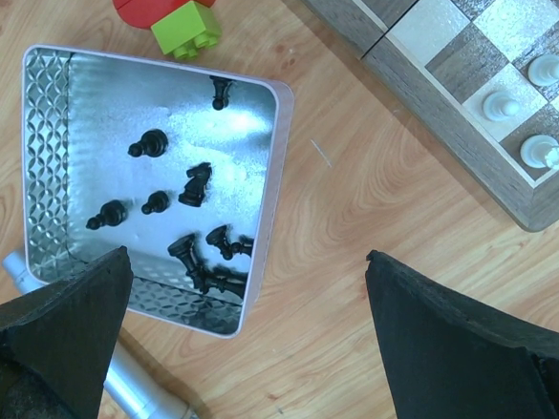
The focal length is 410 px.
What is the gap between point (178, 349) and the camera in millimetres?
353

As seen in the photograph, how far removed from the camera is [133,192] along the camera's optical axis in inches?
12.41

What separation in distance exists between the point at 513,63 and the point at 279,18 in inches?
5.40

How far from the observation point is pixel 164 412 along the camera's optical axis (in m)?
0.34

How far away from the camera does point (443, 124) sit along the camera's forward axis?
239 millimetres

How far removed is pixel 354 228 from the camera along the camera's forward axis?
29.3 cm

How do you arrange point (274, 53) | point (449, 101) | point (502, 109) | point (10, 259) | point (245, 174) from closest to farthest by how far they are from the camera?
1. point (502, 109)
2. point (449, 101)
3. point (274, 53)
4. point (245, 174)
5. point (10, 259)

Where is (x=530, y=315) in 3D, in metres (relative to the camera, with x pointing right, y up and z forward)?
(0.168, -0.071, 0.287)

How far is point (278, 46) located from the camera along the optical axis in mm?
269

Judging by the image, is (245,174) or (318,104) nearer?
(318,104)

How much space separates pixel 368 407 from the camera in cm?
33.2

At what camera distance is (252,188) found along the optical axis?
297 mm

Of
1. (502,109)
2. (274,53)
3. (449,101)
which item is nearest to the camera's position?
(502,109)

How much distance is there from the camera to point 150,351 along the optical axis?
36.0 cm

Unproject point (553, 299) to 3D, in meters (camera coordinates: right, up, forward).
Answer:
(0.180, -0.059, 0.282)

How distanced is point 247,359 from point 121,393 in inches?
4.28

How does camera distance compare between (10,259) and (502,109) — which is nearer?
(502,109)

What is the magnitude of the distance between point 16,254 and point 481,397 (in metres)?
0.36

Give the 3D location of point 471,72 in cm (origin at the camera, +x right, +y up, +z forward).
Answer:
(10.3, 7.4, 22.9)

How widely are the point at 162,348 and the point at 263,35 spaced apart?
0.27m

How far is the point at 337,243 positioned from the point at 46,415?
0.23 m

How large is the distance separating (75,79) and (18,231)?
0.498 ft

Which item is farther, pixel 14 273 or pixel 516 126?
pixel 14 273
